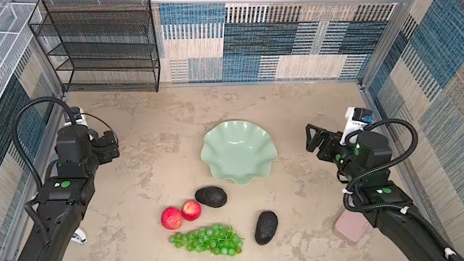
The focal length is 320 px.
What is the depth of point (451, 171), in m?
0.86
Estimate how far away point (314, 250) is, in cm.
84.7
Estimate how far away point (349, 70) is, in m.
1.24
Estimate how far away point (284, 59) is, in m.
1.20
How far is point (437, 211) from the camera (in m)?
0.91
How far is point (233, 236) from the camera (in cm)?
83.6
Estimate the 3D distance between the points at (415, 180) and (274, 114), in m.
0.48
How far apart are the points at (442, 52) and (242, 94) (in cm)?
60.7
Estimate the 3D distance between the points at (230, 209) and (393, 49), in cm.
78.2
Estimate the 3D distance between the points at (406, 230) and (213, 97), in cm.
77.1
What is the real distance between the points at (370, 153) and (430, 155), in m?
0.47
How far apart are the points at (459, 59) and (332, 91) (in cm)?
44.2
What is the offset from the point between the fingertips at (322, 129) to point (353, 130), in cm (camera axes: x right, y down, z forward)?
2.8, -0.3, -11.6
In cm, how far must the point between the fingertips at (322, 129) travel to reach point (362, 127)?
13.8
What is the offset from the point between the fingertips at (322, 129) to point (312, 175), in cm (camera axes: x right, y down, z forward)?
2.7, 14.8, 15.2
